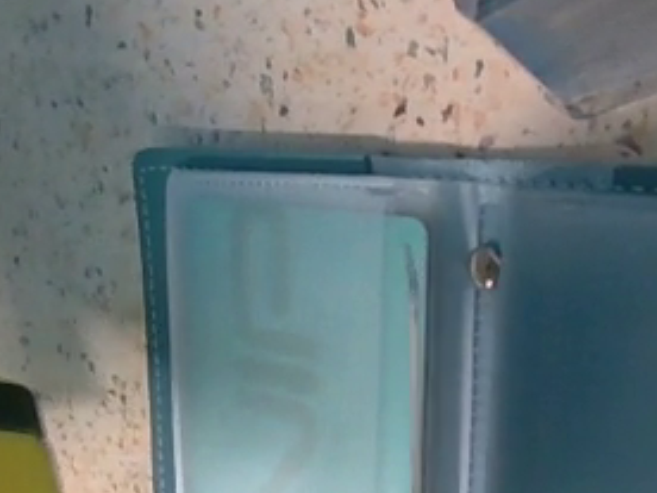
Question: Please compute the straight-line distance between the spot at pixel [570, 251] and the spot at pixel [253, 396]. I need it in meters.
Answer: 0.067

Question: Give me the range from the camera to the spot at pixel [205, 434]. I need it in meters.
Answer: 0.174

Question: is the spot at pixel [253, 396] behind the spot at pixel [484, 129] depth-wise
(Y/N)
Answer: Y.

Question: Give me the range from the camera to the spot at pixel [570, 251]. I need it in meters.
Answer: 0.122

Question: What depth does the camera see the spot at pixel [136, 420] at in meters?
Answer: 0.208

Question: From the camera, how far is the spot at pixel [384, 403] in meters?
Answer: 0.143

